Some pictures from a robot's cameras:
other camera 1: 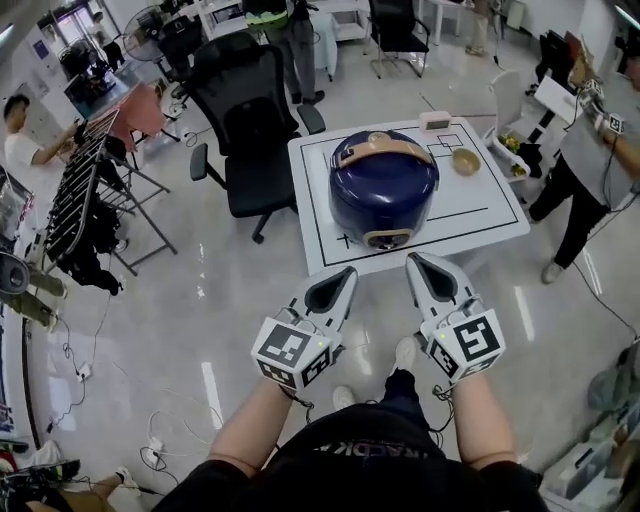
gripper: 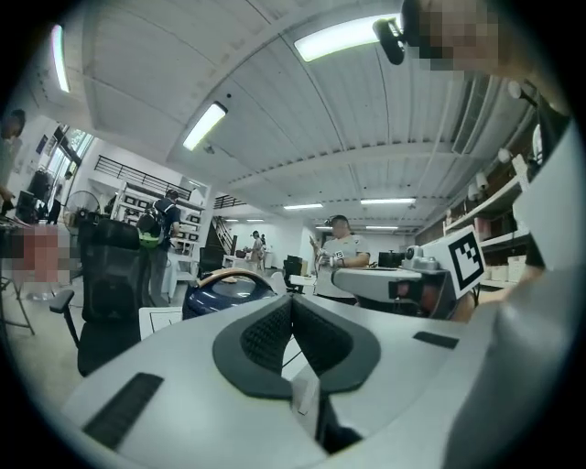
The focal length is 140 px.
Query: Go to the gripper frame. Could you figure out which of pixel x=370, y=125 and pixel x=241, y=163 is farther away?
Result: pixel x=241, y=163
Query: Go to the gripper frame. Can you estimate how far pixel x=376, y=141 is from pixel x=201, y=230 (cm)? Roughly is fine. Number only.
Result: 400
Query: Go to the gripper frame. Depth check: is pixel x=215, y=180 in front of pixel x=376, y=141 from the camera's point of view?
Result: No.
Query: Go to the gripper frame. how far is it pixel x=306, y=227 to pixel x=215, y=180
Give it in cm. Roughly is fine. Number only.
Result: 329
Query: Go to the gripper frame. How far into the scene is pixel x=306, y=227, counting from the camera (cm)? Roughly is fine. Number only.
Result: 496
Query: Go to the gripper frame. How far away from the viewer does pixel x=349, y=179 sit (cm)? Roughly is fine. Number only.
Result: 275
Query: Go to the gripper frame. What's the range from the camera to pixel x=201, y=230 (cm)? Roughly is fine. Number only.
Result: 309
